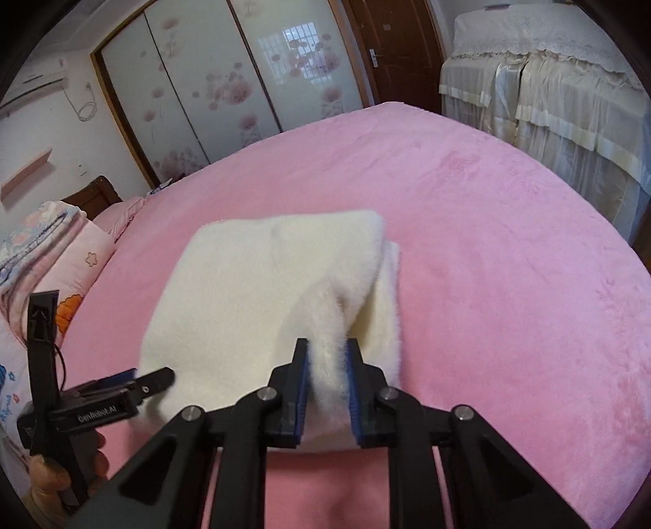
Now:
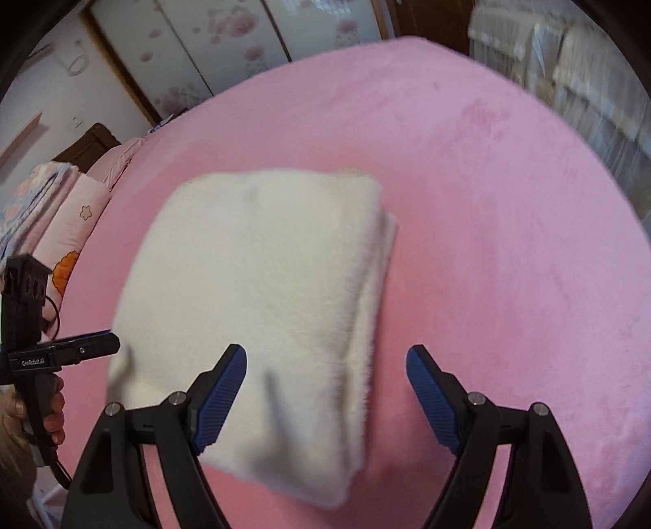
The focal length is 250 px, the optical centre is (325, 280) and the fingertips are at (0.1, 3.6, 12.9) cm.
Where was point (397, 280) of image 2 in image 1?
[408, 288]
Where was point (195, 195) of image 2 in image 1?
[216, 236]
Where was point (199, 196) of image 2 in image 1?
[220, 237]
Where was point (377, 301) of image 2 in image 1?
[395, 303]
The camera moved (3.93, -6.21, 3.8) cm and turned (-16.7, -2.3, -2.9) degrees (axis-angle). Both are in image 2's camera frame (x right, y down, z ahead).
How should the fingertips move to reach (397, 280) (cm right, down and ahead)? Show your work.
In image 1: (408, 288)
Lens distortion: small
Without the rotation = (408, 288) rotated by (16.7, 2.3, 2.9) degrees = (424, 218)
Shift in y = 218 − 280 = -62 px
Pixels from centre = 218 − 280 = -62 px
Depth = (focal length × move down − pixels from centre × move ahead) ÷ shift = (250 × (-6.21) − (-62) × 3.8) ÷ (-62) = (-1552.5 − (-235.6)) ÷ (-62) = -1316.9 ÷ (-62) = 21.2 cm
Right of the camera ≈ 6.3 cm
Down from the camera ≈ 0.0 cm
From the fingertips = (right, down, depth) − fingertips = (6.3, 0.0, 21.2) − (0.1, 3.6, 12.9) = (6.2, -3.6, 8.3) cm
Between the fingers? no
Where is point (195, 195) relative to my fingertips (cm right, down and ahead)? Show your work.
In image 1: (216, 236)
Lens distortion: too large to triangulate
Depth ≈ 27.5 cm
Right of the camera ≈ -16.6 cm
Down from the camera ≈ -10.9 cm
From the fingertips = (right, down, depth) − fingertips = (-16.6, -10.9, 27.5) − (0.1, 3.6, 12.9) = (-16.7, -14.5, 14.6) cm
Between the fingers? no
